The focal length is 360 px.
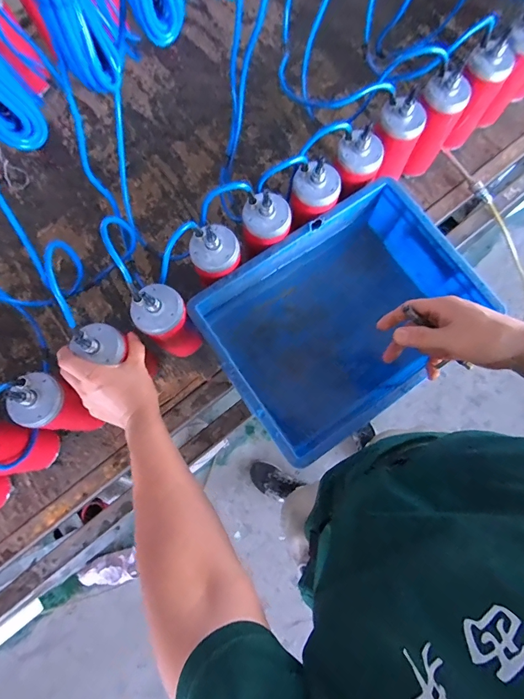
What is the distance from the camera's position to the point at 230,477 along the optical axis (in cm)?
138.4

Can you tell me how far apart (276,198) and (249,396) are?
303 millimetres

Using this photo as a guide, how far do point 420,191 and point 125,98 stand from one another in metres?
0.693

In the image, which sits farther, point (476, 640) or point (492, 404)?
point (492, 404)

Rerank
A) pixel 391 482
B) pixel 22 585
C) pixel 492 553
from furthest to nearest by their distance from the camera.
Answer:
pixel 22 585 → pixel 391 482 → pixel 492 553

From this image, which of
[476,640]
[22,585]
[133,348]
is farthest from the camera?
[22,585]

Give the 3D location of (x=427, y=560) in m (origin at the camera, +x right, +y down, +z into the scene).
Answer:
(0.112, 0.143, 0.242)

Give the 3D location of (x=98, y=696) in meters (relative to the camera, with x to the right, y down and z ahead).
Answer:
(-0.575, 1.218, 1.254)

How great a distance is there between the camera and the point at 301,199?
0.566 m

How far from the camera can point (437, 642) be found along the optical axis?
192 millimetres

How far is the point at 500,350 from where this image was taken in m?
0.392

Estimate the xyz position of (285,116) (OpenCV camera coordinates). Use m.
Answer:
(0.052, -0.516, 0.789)

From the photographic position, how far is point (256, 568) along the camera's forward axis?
4.279ft

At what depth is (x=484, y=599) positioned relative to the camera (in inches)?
7.57

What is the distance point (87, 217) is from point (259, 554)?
123.0 centimetres

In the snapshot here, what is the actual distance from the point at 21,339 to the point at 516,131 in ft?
3.615

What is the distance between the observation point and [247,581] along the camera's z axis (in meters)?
0.344

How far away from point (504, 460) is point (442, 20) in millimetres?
1056

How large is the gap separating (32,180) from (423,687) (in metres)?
0.973

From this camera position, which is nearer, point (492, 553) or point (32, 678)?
point (492, 553)

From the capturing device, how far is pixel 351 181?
592mm

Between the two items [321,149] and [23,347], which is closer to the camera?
[23,347]

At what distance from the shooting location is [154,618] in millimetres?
308
